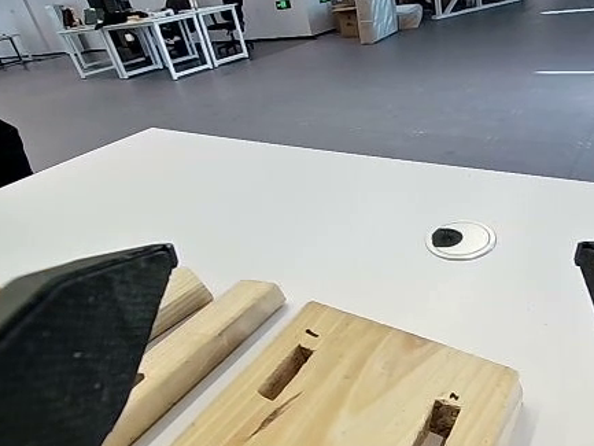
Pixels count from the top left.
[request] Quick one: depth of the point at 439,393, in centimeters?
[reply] 19.0
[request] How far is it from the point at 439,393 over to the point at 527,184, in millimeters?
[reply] 269
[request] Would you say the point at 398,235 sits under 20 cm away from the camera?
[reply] No.
